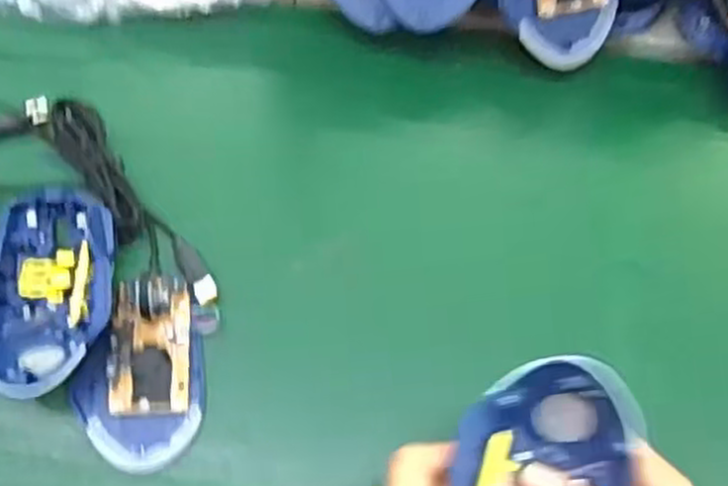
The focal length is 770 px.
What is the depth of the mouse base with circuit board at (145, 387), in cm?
44.0
